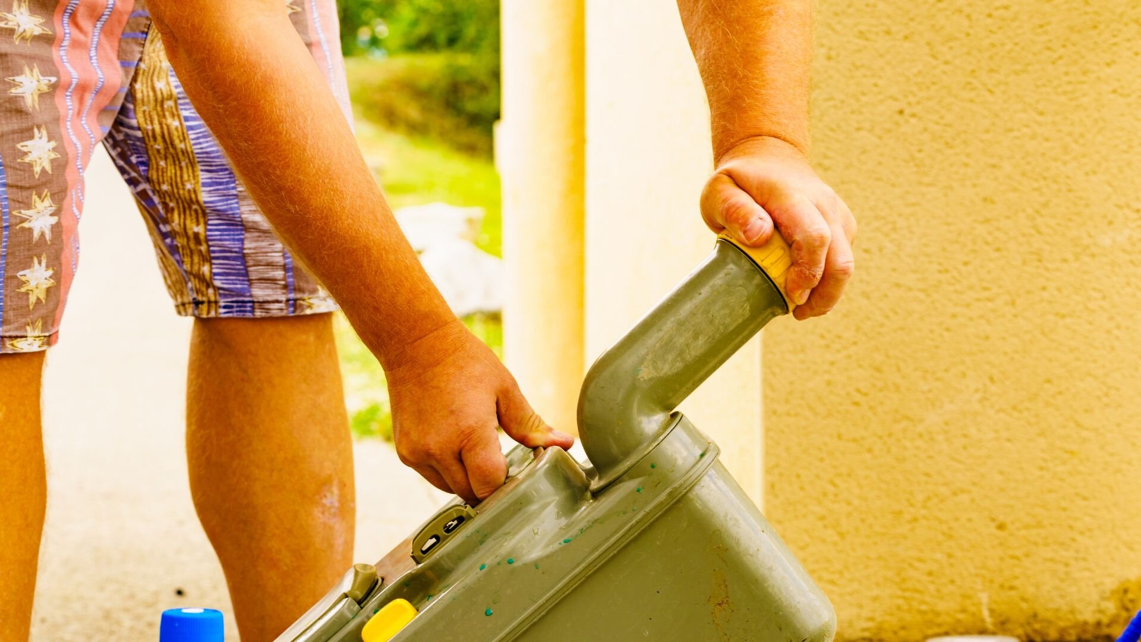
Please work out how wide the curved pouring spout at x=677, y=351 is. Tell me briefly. The curved pouring spout at x=677, y=351: about 0.055 meters.
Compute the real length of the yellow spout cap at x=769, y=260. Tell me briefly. That's around 0.065 meters.
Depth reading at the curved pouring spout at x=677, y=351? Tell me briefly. Around 1.112 meters.
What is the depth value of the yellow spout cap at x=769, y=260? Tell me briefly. The yellow spout cap at x=769, y=260 sits about 1.101 meters away.
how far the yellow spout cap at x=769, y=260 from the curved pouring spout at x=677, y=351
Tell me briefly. I'd say 0.083 meters.
